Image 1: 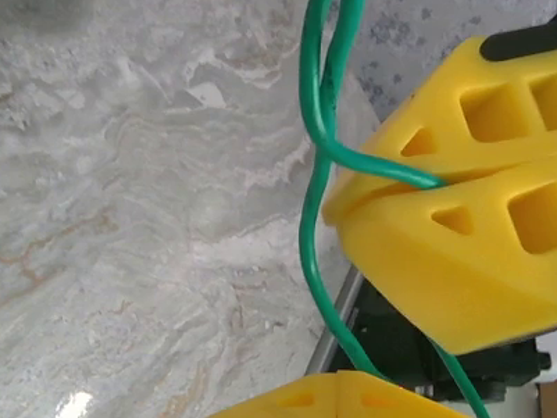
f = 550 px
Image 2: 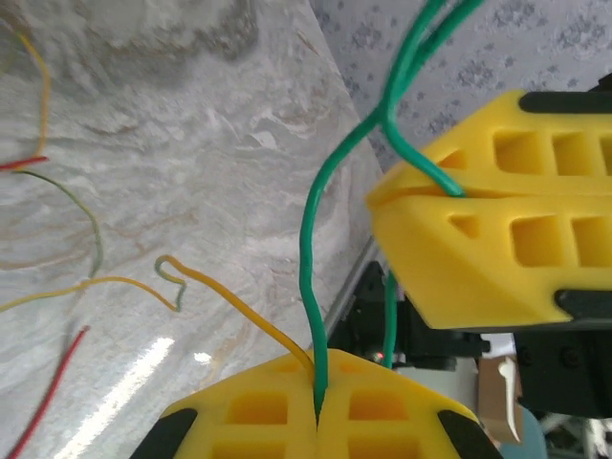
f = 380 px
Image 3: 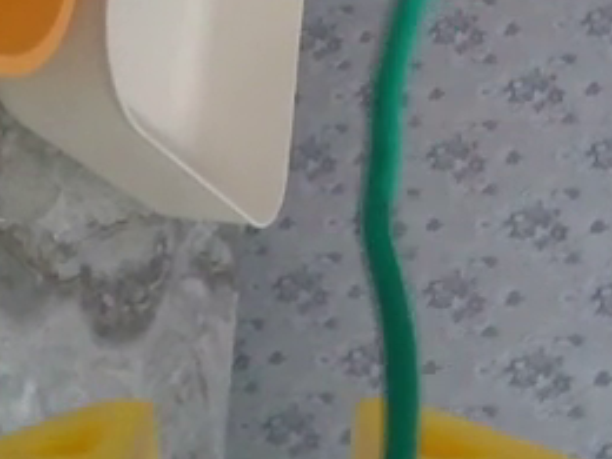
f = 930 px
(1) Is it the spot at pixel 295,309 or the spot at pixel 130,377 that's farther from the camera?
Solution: The spot at pixel 295,309 is deeper.
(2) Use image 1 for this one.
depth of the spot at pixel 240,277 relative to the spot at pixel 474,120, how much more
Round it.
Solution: Close to 11 in.
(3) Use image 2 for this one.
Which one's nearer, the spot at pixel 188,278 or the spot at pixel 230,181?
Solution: The spot at pixel 188,278, it seems.
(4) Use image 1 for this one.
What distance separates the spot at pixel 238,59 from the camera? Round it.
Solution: Depth: 17 in.
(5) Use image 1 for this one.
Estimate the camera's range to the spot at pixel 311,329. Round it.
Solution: 17 in or so.
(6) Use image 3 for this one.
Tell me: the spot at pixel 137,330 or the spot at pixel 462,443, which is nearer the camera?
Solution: the spot at pixel 462,443
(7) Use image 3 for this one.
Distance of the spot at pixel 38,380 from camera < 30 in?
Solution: Yes.
